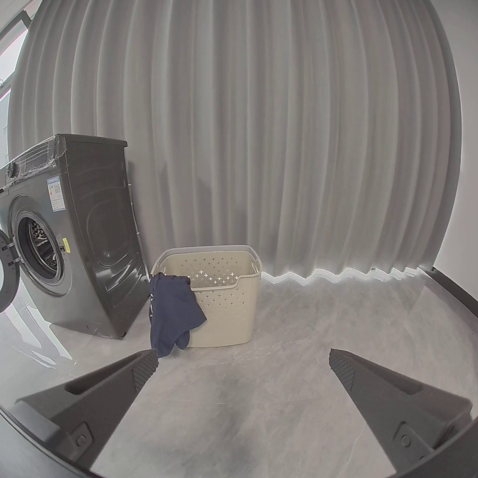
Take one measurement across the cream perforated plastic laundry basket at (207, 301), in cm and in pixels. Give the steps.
Real size ≈ 42.0 cm
Edge pixels: (205, 246), (210, 346)
Size in pixels = √((210 − 205)² + (346 − 246)²) = 100 px
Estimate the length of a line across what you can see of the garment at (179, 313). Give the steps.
Real size ≈ 17.2 cm
Edge pixels: (149, 315), (203, 313)
Size in pixels = √((203 − 149)² + (315 − 313)²) = 54 px
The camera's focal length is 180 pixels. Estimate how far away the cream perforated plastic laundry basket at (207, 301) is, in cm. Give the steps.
Distance = focal length × real size ÷ size in pixels = 180 × 42.0 ÷ 100 = 75.6 cm
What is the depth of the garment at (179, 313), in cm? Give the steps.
Distance = focal length × real size ÷ size in pixels = 180 × 17.2 ÷ 54 = 57.3 cm
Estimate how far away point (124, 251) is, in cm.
76.0
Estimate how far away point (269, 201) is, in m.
0.977
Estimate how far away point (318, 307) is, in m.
0.931
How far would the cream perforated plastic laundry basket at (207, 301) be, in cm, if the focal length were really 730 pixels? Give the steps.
Distance = focal length × real size ÷ size in pixels = 730 × 42.0 ÷ 100 = 306.6 cm
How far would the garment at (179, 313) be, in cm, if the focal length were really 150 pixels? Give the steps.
Distance = focal length × real size ÷ size in pixels = 150 × 17.2 ÷ 54 = 47.8 cm
